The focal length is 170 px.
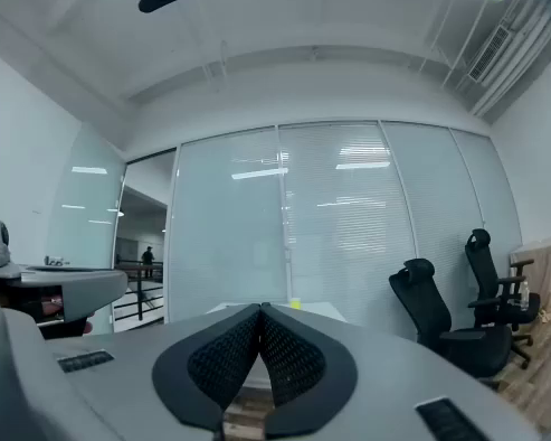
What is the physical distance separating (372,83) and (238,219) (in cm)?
230.9

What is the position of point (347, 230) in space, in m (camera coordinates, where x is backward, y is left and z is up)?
(-1.293, -0.566, -0.076)

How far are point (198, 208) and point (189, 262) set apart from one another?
19.22 inches

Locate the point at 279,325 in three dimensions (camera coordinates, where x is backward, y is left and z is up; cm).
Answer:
(-8.8, -0.3, -6.0)

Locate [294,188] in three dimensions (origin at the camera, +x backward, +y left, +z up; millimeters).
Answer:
(-1400, -161, 267)

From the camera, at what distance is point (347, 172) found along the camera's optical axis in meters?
1.396

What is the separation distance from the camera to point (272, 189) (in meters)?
1.414

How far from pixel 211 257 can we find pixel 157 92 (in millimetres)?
2663

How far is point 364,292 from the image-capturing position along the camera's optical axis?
46.42 inches

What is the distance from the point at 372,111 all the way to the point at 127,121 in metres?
3.453

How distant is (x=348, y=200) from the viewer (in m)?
1.343

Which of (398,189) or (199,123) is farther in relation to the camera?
(199,123)

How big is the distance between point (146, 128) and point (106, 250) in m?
1.694

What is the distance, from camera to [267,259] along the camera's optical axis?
129.2cm

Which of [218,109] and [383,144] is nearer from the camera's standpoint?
[383,144]

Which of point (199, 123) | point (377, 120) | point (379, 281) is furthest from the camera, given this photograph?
point (199, 123)

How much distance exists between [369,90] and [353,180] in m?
1.311

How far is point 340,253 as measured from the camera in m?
1.258

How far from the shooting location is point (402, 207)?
1292 millimetres

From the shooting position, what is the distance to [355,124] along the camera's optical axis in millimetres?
1502

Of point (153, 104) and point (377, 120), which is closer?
point (377, 120)

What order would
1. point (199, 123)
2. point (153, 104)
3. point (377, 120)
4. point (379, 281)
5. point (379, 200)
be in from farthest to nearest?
point (153, 104) → point (199, 123) → point (377, 120) → point (379, 200) → point (379, 281)

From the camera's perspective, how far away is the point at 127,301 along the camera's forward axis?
6.138 ft
